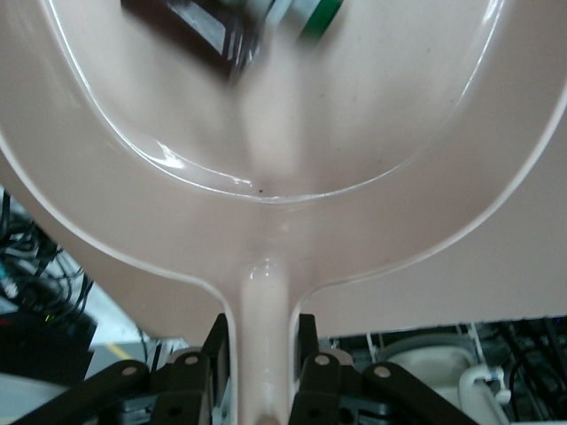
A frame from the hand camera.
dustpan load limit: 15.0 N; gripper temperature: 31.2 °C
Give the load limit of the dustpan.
15.0 N
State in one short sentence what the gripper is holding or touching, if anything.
The gripper is holding the handle of a beige dustpan.
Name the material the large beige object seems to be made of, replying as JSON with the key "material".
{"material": "plastic"}
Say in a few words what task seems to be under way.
carrying items in a dustpan
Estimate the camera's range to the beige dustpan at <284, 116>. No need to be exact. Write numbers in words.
eighteen centimetres
